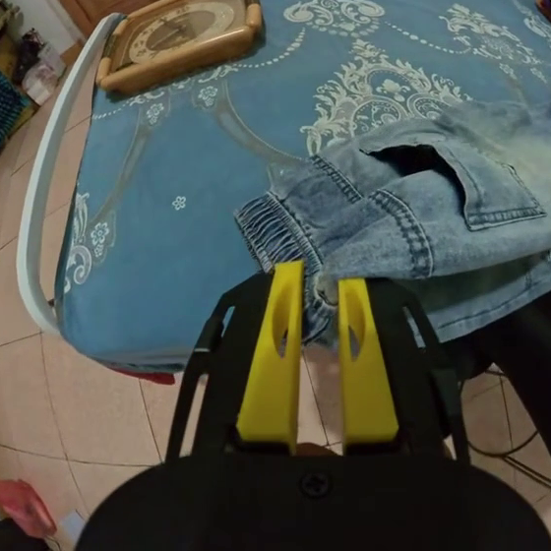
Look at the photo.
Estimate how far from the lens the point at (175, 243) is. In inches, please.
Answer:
17.8 in.
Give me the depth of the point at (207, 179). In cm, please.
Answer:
47.2 cm.
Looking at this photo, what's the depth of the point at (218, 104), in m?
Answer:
0.512 m.
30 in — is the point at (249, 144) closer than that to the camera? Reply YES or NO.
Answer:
YES.
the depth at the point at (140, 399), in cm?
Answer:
111.1 cm.
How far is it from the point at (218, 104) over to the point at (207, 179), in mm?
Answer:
189 mm.
